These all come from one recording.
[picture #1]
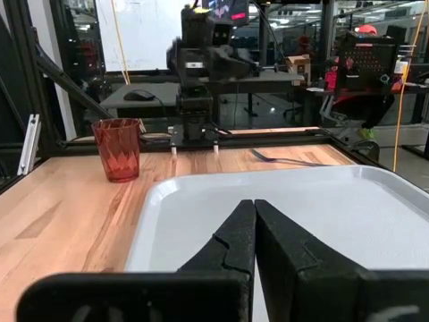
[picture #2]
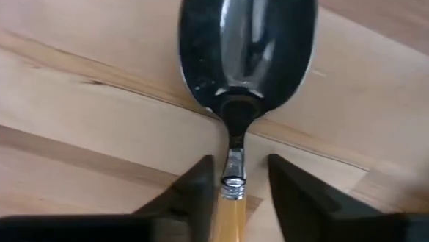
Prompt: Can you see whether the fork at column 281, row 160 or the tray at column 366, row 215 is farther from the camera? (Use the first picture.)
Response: fork

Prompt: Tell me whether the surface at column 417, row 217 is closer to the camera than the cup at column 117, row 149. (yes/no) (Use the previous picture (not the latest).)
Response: Yes.

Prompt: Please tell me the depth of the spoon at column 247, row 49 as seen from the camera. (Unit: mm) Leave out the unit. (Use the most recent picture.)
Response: 81

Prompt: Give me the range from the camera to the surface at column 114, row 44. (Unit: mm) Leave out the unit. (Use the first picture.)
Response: 2591

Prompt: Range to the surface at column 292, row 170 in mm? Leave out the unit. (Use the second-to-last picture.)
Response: 546

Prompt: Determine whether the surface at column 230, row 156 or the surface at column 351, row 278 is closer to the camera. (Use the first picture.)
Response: surface at column 351, row 278

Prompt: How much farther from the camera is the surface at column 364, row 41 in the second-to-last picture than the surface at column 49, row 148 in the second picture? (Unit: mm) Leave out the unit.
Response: 1940

